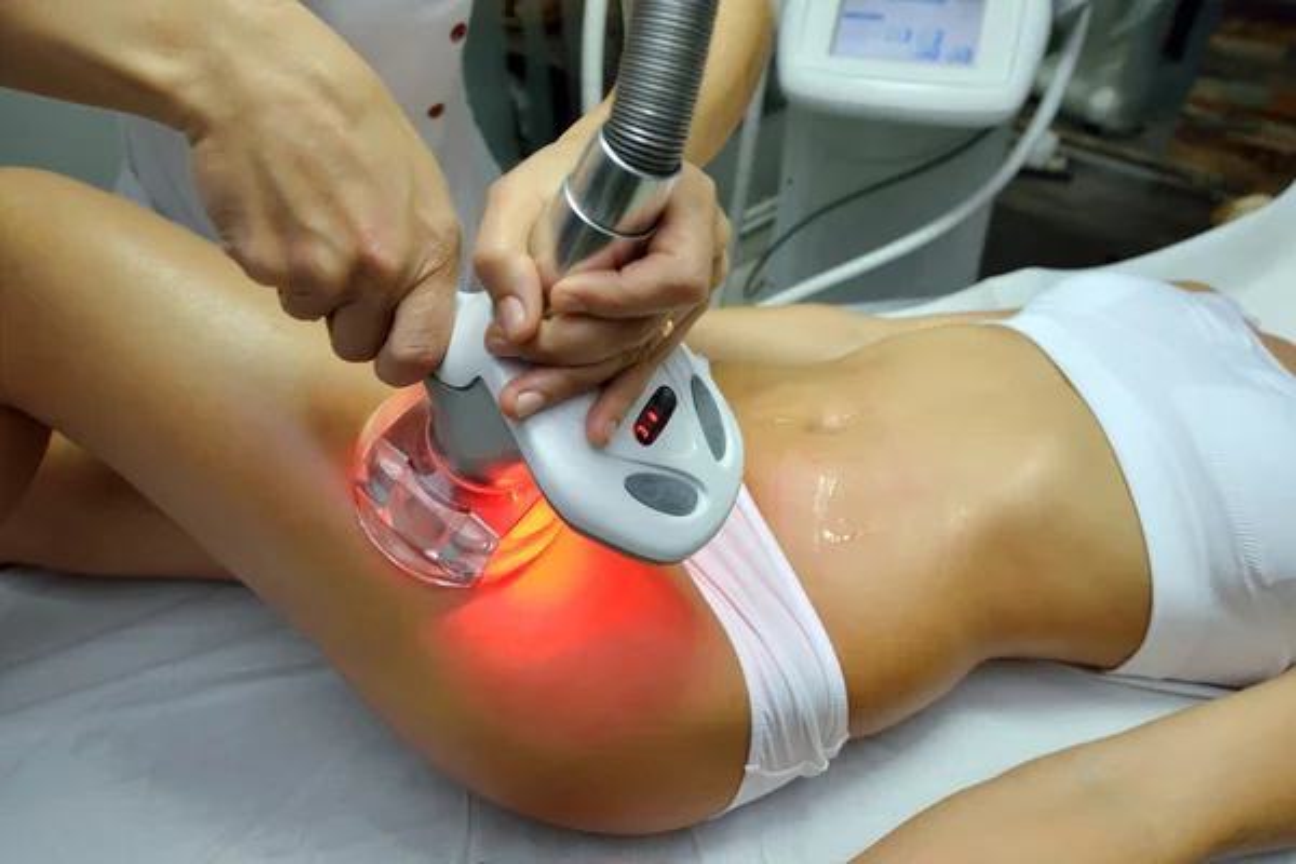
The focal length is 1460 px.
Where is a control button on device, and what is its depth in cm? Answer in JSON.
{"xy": [709, 417], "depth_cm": 74.8}
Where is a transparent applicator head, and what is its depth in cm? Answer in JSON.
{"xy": [443, 504], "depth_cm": 78.9}
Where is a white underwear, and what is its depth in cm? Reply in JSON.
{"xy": [772, 655], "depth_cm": 84.3}
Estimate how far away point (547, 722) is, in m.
0.800
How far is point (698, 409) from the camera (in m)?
0.746
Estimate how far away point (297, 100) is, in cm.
65.6
